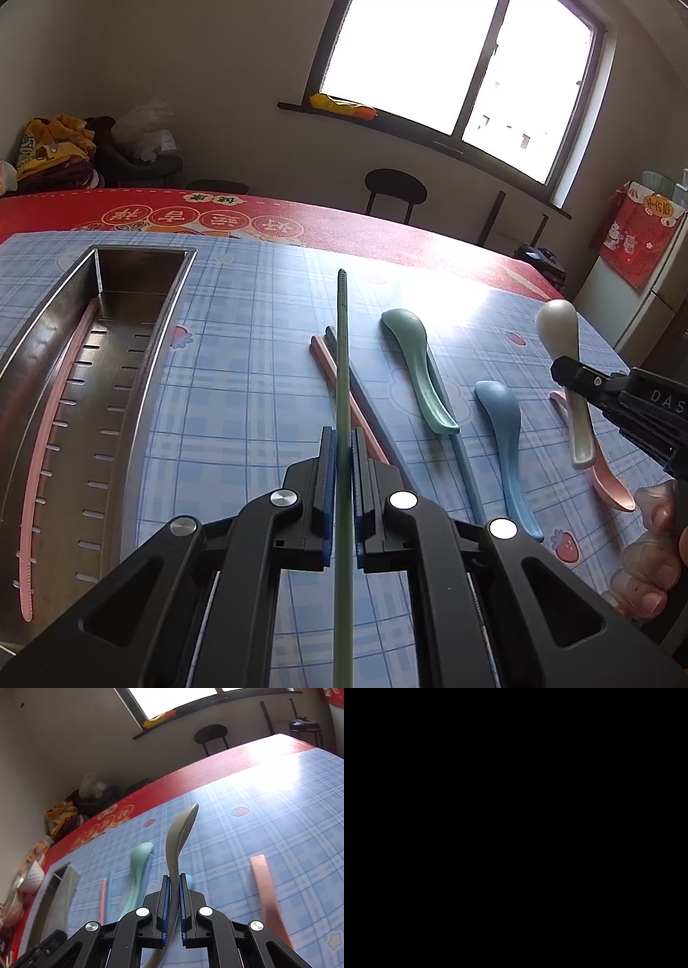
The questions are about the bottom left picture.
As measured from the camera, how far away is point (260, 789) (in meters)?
0.240

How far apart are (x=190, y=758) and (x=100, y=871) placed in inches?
42.57

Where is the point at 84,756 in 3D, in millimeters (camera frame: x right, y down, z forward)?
(-704, -592, 1084)

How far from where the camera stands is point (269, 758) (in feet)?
1.002

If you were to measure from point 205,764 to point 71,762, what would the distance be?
1199 millimetres

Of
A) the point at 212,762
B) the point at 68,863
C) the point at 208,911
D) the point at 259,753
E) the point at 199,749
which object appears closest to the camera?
the point at 208,911

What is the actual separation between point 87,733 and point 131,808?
3.405 feet

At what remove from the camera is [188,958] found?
108mm

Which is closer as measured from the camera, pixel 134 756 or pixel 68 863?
pixel 68 863

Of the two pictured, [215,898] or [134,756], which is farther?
[134,756]

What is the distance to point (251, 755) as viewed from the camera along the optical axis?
0.361 m

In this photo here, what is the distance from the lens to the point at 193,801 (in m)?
0.308

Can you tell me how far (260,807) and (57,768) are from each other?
60.28 inches

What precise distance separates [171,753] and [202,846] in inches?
42.42

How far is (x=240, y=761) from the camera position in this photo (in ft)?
1.174

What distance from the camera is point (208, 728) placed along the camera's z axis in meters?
0.941

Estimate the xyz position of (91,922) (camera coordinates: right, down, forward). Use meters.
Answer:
(-0.040, 0.045, 0.062)

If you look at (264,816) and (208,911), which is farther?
(264,816)

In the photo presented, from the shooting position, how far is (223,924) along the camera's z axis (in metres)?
0.063

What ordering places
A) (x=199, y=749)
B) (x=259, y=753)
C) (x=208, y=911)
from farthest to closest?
(x=199, y=749)
(x=259, y=753)
(x=208, y=911)

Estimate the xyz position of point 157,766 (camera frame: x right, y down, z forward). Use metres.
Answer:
(-0.111, -0.469, 1.169)

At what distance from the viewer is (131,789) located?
1.188 m

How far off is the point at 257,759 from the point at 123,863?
0.375m
